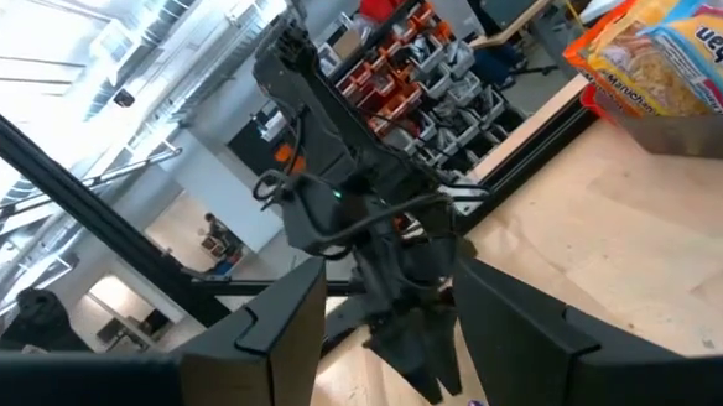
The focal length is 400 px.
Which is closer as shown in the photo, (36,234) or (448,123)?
(448,123)

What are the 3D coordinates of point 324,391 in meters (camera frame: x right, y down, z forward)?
(-0.052, 0.270, 0.569)

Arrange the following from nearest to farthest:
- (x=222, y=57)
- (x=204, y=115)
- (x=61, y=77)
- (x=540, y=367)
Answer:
(x=540, y=367), (x=61, y=77), (x=222, y=57), (x=204, y=115)

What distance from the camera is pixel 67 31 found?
10.851 feet

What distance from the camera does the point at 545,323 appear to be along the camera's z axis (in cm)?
6.8

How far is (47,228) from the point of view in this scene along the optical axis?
4.451 metres

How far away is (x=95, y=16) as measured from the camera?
11.059ft

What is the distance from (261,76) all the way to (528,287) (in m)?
0.485

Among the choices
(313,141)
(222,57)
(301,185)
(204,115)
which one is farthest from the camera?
(204,115)

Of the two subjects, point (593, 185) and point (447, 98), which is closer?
point (593, 185)

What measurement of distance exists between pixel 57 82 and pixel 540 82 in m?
4.379

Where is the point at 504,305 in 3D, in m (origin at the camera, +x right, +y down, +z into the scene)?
(0.028, 0.020, 0.078)

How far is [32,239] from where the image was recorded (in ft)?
14.337

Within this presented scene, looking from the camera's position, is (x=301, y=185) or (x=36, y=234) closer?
(x=301, y=185)

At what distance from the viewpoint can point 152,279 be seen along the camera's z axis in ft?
1.957

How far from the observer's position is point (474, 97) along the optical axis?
2.170 metres

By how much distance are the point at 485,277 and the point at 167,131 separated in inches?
219.82

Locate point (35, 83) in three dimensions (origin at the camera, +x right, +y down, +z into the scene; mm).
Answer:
(-2876, -1054, 3407)

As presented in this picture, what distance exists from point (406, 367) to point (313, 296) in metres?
0.294

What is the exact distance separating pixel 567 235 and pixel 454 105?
1.888 metres

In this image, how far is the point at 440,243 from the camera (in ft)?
1.178

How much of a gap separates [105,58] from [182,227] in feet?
7.499

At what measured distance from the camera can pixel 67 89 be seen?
12.276ft
